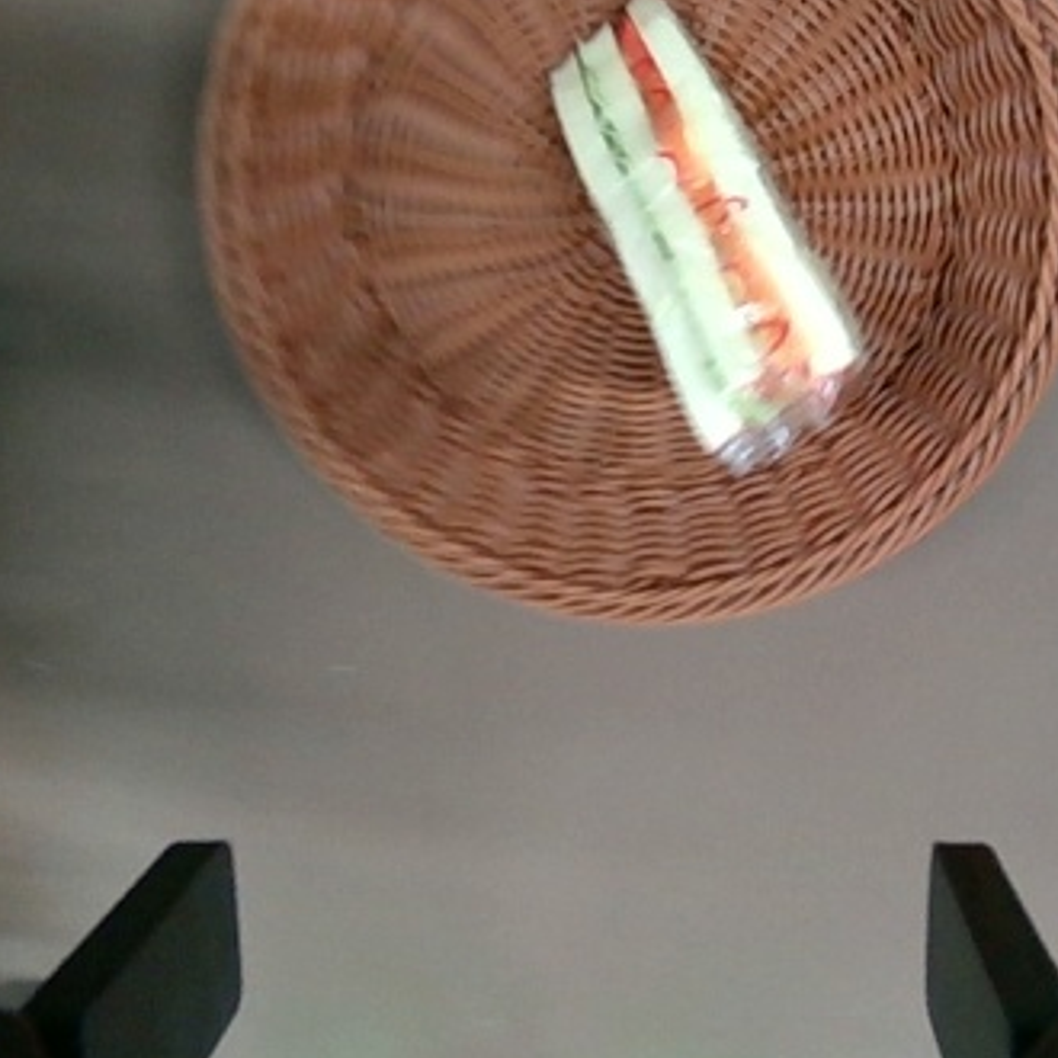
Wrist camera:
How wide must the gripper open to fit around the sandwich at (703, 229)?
0.052 m
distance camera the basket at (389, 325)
0.467 m
